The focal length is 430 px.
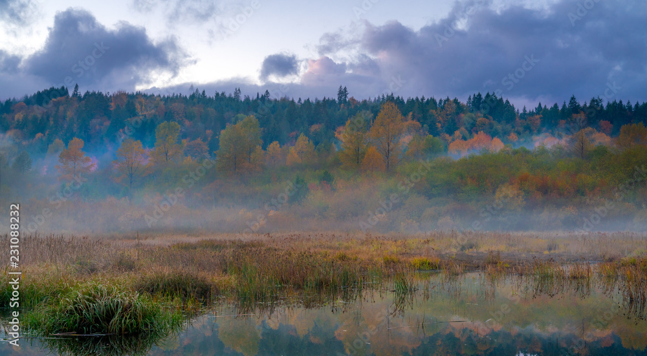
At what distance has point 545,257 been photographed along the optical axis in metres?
24.0

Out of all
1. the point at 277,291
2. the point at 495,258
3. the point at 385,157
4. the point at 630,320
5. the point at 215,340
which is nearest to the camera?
the point at 215,340

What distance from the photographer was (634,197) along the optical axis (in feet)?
169

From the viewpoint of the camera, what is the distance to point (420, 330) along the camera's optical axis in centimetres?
1093

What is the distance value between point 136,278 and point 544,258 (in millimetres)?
20727

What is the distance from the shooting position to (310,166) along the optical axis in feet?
259

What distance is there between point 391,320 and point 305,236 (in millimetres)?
23536

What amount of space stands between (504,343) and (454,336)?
1.11m

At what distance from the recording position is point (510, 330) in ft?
36.4

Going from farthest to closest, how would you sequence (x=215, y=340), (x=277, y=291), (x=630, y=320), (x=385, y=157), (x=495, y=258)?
1. (x=385, y=157)
2. (x=495, y=258)
3. (x=277, y=291)
4. (x=630, y=320)
5. (x=215, y=340)

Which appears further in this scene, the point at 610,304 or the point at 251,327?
the point at 610,304

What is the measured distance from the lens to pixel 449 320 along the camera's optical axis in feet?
38.6

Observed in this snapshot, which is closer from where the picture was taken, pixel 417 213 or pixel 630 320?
pixel 630 320

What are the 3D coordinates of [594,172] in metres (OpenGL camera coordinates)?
(36.01, 0.77, -57.53)

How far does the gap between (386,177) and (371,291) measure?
140 ft

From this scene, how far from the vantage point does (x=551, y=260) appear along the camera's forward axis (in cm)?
2120

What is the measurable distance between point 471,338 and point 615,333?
3719mm

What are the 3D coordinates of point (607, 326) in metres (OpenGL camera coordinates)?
(7.35, -3.86, -11.24)

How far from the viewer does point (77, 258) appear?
53.4ft

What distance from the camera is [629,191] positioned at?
170ft

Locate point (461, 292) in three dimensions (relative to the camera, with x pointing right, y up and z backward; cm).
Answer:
(495, -411, -1555)

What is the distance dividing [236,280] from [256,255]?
479 cm
